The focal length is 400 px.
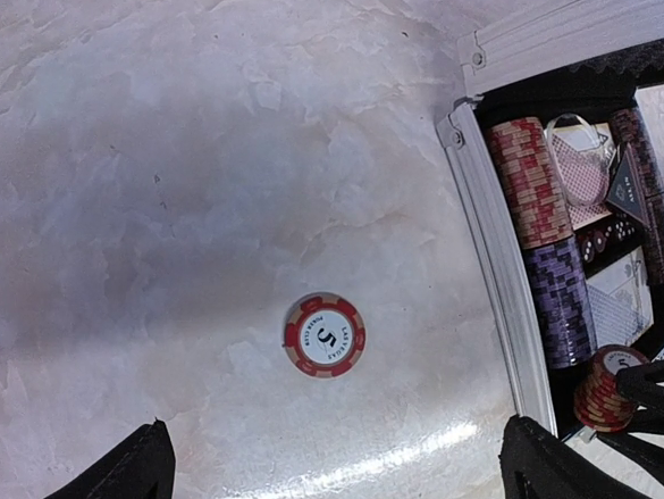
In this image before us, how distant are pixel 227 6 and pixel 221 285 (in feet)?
0.51

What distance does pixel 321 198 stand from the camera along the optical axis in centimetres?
19.7

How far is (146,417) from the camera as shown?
0.527ft

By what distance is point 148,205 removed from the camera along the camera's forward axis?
17.2 cm

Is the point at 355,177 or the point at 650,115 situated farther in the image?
the point at 650,115

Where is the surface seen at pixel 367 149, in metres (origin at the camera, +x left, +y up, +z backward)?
(-0.019, 0.053, -0.208)

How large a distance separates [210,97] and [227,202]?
5.6 cm

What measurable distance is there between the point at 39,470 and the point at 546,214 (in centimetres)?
29.0

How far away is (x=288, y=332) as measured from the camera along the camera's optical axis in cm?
18.4

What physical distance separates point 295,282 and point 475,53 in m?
0.14

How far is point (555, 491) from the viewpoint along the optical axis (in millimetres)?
65

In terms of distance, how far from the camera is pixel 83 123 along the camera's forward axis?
0.542ft

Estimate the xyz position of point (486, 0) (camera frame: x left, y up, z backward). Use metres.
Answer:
(-0.121, 0.194, -0.256)

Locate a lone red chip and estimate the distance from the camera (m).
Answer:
(325, 335), 0.189 m

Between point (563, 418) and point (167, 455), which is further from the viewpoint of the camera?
point (563, 418)

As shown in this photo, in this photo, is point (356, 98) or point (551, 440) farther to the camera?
point (356, 98)

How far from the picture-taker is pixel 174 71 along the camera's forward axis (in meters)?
0.18

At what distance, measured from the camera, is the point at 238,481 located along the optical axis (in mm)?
169
